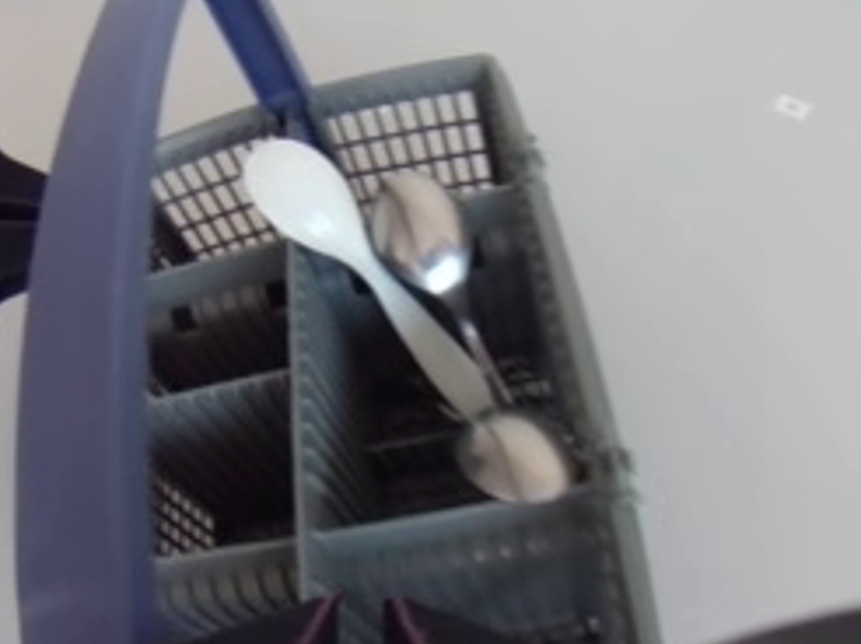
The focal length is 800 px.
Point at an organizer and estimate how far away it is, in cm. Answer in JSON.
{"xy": [320, 502], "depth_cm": 20.0}
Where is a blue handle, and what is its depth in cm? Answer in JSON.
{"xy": [78, 442], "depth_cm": 9.5}
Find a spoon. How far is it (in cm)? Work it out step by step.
Position in the image: (299, 187)
Opposite edges: (255, 146), (488, 379)
Apparent size = sqrt((488 - 255)^2 + (379 - 146)^2) = 330 px
True size ≈ 10.0 cm
Distance = focal length * true size / apparent size = 800 * 10.0 / 330 = 24.2 cm
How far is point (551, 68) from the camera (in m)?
0.42
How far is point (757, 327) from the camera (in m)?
0.31
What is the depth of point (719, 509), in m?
0.28
